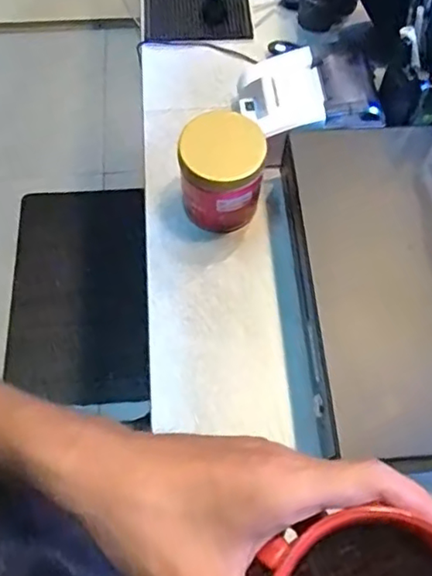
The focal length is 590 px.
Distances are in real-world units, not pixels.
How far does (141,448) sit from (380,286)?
0.356 metres

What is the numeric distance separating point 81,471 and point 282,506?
0.283 feet

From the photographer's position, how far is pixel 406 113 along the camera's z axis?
25.76 inches

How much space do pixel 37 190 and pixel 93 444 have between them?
1.523 meters

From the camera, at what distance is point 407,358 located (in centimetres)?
54.0

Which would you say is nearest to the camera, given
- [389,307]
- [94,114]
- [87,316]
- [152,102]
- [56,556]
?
[56,556]

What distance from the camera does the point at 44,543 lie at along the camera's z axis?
0.349m

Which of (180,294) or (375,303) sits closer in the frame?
(375,303)

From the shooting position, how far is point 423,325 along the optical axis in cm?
54.2

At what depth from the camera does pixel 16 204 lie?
5.616 ft

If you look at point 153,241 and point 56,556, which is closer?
point 56,556

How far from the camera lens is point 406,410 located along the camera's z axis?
0.526m

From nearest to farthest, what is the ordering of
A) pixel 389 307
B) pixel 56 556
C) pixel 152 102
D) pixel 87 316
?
1. pixel 56 556
2. pixel 389 307
3. pixel 152 102
4. pixel 87 316

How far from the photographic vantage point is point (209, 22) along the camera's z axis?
30.11 inches

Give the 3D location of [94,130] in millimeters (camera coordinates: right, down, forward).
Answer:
(-393, -516, 1863)

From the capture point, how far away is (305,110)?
632 mm

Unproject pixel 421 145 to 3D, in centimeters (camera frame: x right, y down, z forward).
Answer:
(21.5, -15.0, 59.7)

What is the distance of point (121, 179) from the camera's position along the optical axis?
1739 mm

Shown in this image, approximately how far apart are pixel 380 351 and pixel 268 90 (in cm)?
33.1

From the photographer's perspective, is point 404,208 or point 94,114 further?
point 94,114

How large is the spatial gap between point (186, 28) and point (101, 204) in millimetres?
967

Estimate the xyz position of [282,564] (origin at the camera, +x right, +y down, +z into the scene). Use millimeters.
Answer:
(27, 109, 249)

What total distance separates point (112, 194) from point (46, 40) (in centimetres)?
65.5
